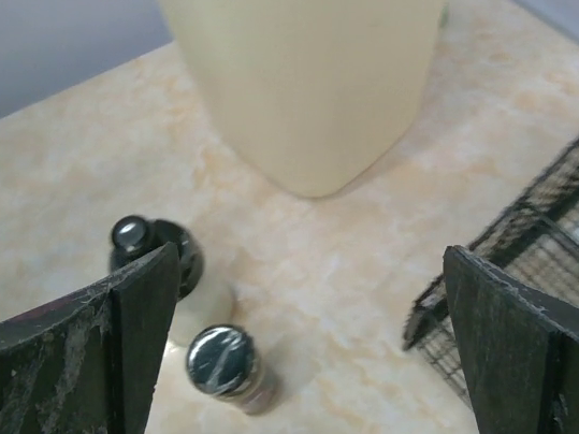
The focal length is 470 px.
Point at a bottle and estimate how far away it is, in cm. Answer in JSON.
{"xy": [204, 307], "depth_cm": 34.2}
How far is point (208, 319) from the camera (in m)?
0.355
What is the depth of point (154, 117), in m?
0.518
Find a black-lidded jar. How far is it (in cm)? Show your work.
Pixel: (230, 374)
Opposite edges: (219, 400), (250, 335)
Size in the image = √((250 - 219)² + (400 - 335)²) = 72 px
Physical size ≈ 3.9 cm
Distance = focal length · physical size / size in the image = 470 · 3.9 / 72 = 25.5 cm
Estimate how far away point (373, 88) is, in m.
0.354
